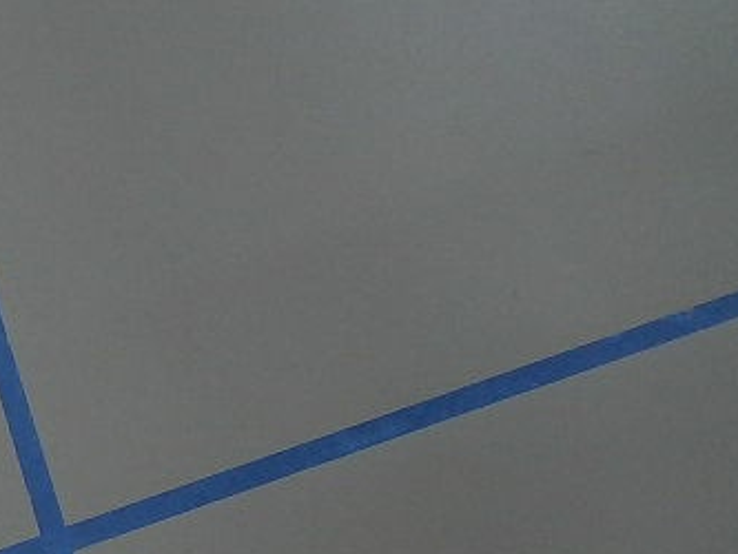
| the spot at pixel (x=98, y=428) depth (from camera) (inches) | 15.6 |
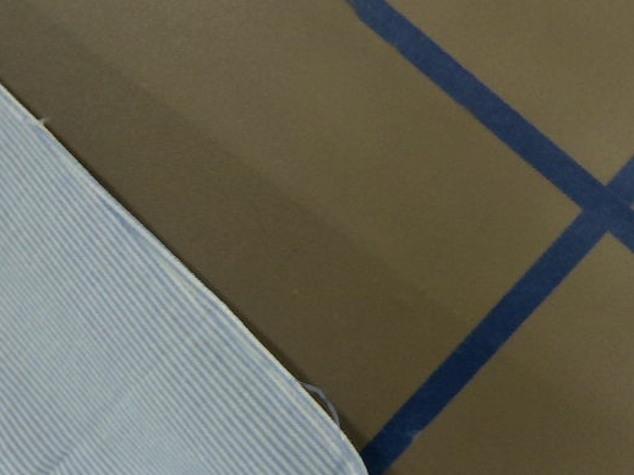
| the spot at pixel (x=513, y=371) depth (from camera) (inches) | 7.2 |
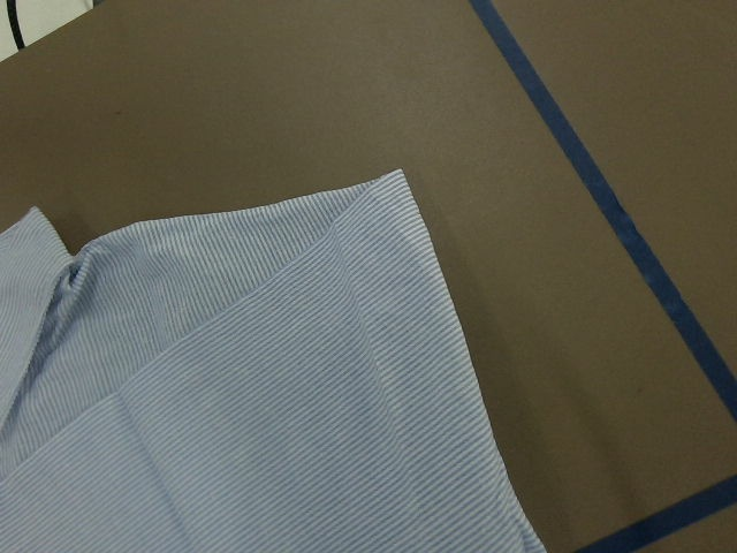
| the spot at pixel (x=607, y=190) depth (from camera) (inches) | 10.3 |
